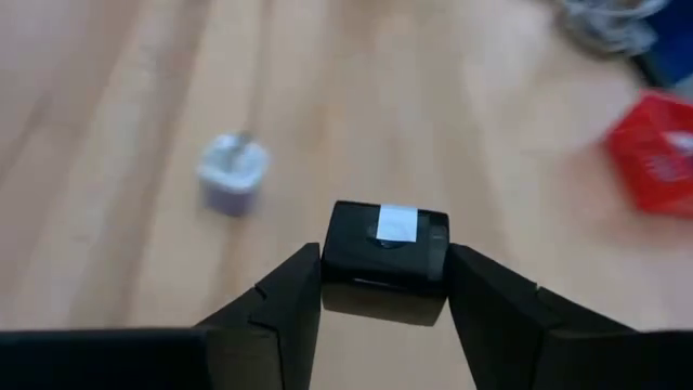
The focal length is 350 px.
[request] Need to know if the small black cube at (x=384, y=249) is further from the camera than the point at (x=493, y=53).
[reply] Nope.
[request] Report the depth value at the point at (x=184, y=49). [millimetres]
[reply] The depth is 238 mm.
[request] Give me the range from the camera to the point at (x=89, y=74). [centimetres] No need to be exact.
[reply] Looks like 21 cm.
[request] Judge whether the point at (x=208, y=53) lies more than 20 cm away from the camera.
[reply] Yep.
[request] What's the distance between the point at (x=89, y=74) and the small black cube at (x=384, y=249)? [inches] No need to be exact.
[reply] approx 9 in
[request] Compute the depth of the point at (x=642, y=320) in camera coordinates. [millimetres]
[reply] It's roughly 253 mm from the lens.
